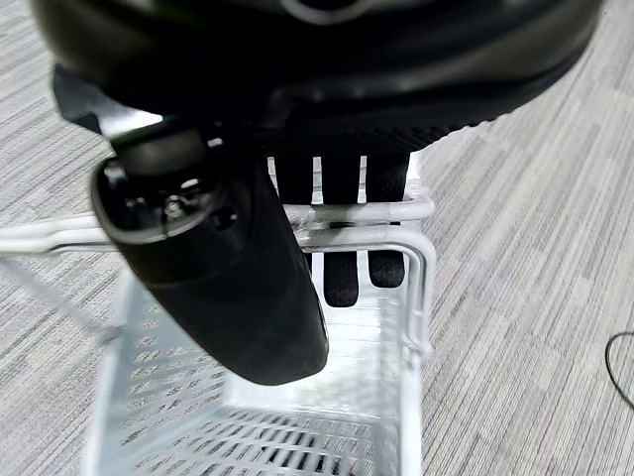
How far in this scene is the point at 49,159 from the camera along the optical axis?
0.886 metres

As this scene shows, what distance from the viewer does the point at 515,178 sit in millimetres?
825

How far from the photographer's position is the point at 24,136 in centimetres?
93.5

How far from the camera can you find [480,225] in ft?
2.488

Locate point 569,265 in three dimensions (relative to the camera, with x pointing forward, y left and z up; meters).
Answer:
(0.709, -0.604, -0.042)

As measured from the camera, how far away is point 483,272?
0.702 meters

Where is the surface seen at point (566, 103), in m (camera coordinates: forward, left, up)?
(0.963, -0.814, 0.468)

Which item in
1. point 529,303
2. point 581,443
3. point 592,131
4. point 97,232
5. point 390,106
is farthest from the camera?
point 592,131

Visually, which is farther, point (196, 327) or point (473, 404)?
point (473, 404)

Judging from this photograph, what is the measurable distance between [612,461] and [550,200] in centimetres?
58.6

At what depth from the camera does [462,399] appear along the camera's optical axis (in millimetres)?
581

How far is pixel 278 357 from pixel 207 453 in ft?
0.986

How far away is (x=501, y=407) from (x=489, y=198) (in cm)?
50.1

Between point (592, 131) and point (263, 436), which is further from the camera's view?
point (592, 131)

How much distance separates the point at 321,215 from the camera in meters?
0.108

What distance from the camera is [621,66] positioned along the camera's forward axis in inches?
41.41

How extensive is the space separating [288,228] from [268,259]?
0.010 meters
